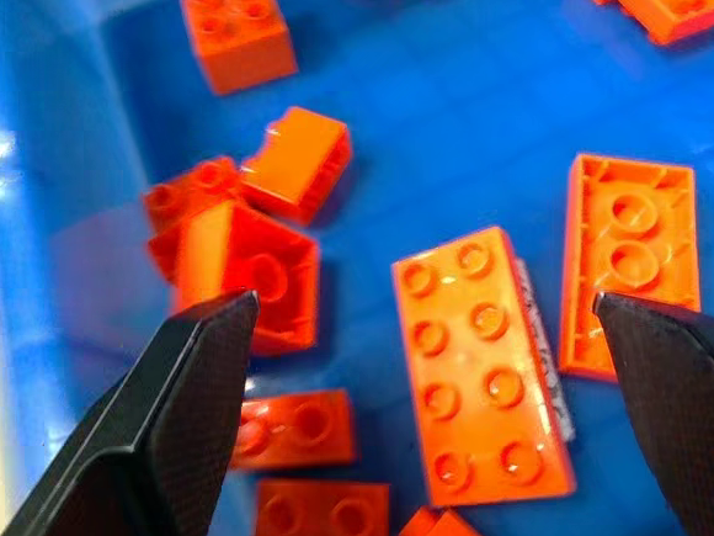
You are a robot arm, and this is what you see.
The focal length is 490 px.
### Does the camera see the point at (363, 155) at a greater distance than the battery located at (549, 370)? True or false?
true

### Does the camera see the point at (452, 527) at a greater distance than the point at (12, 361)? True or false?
true

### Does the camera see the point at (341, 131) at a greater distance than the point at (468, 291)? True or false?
true

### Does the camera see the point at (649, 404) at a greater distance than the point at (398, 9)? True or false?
false

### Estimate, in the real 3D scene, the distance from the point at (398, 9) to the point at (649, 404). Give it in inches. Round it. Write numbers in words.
six inches

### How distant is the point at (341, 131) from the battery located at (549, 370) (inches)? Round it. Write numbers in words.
four inches

